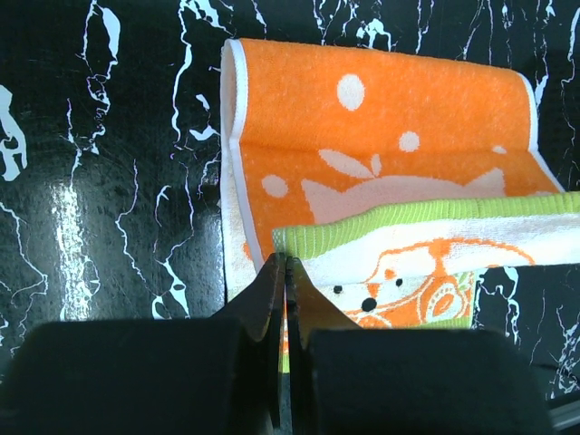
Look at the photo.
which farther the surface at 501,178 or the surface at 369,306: surface at 369,306
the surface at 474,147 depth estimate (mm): 273
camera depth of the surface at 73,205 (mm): 216
